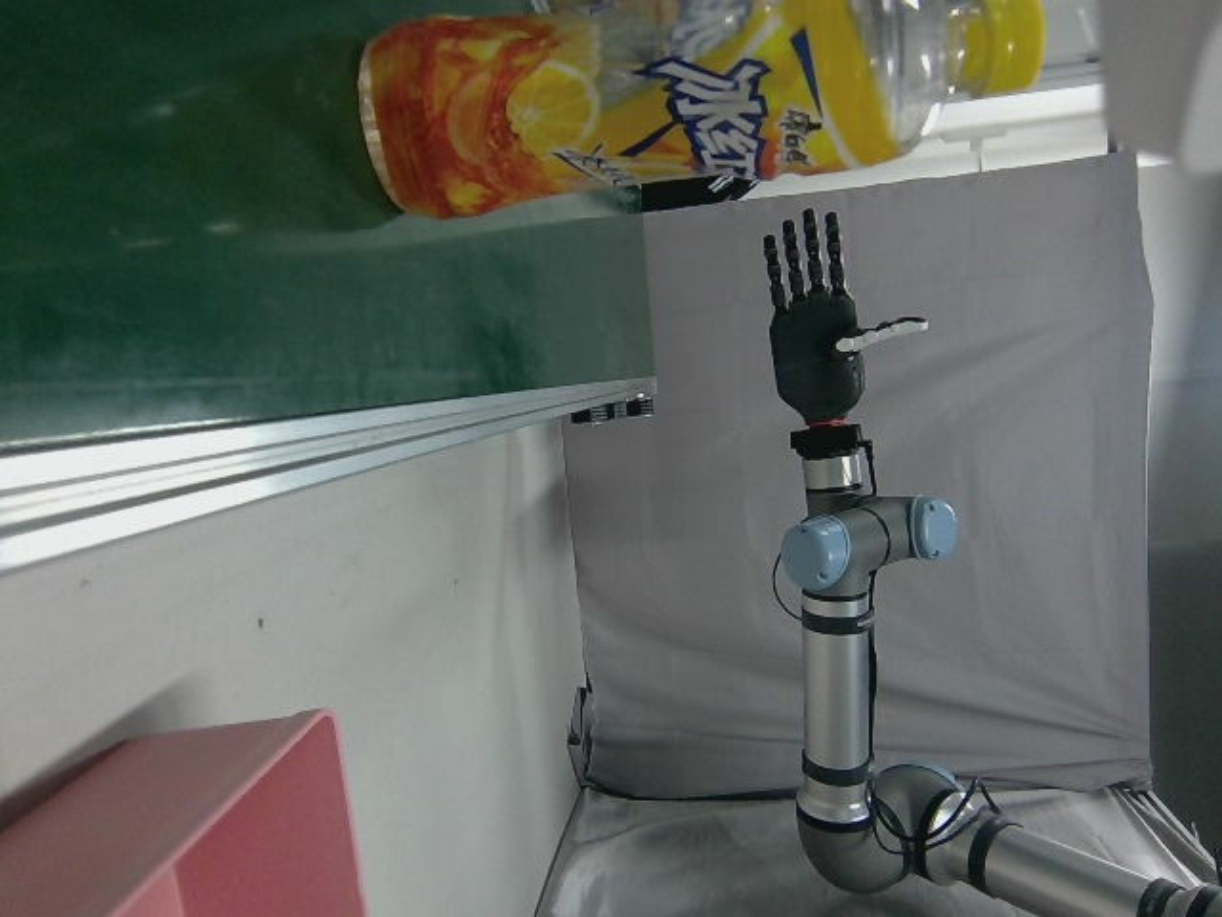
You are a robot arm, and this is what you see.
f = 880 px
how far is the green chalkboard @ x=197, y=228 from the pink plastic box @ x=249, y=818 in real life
approx 37.4 cm
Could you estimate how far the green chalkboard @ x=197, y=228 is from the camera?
Depth: 19.3 cm.
